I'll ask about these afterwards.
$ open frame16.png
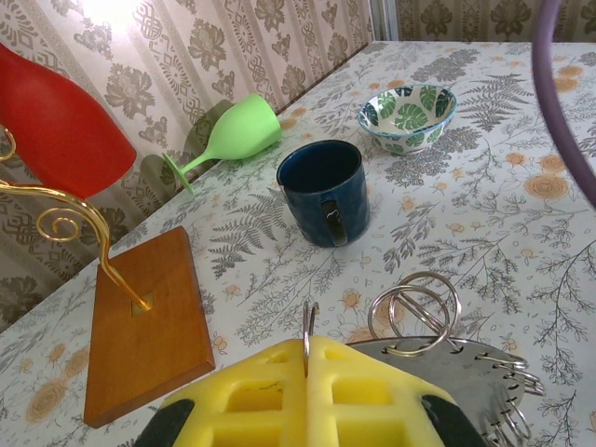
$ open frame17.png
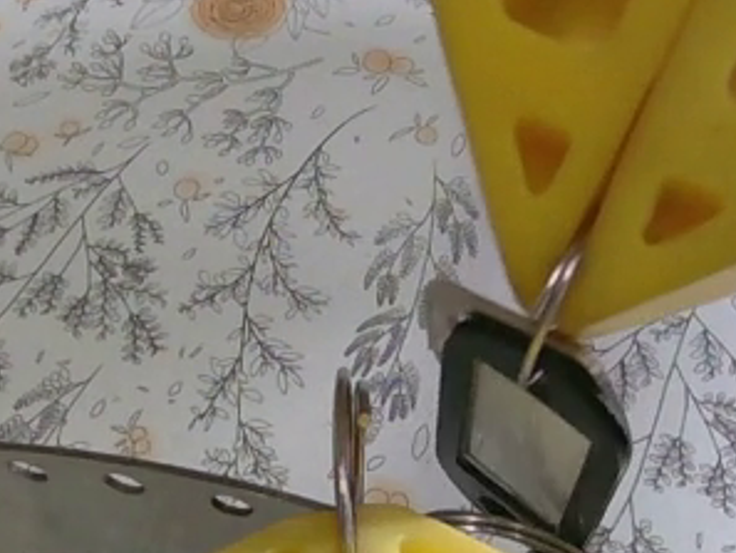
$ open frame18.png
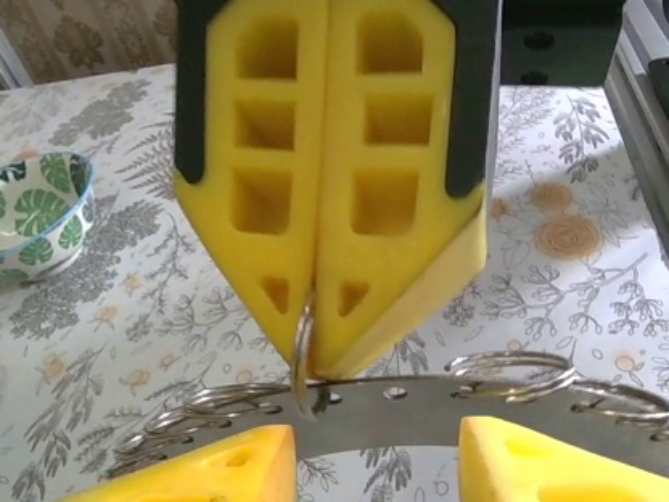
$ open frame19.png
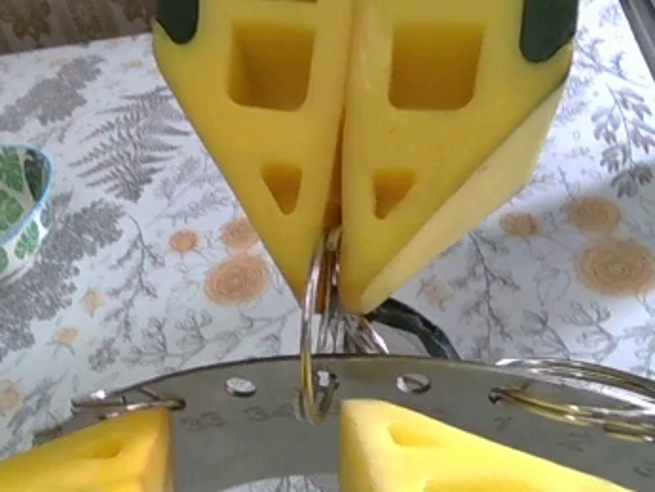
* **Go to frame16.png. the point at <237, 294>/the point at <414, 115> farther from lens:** The point at <414, 115>
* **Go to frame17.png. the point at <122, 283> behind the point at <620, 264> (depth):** 23.8 centimeters
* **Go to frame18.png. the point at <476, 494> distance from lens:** 8.0 centimeters
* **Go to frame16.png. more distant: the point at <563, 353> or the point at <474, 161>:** The point at <474, 161>
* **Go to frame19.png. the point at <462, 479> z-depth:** 7.5 centimeters
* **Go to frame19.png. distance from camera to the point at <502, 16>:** 8.6 centimeters
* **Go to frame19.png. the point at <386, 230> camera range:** 9.0 centimeters
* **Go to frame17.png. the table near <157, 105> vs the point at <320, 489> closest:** The point at <320, 489>
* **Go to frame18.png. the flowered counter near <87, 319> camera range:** 42.7 centimeters
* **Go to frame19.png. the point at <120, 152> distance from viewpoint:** 55.7 centimeters
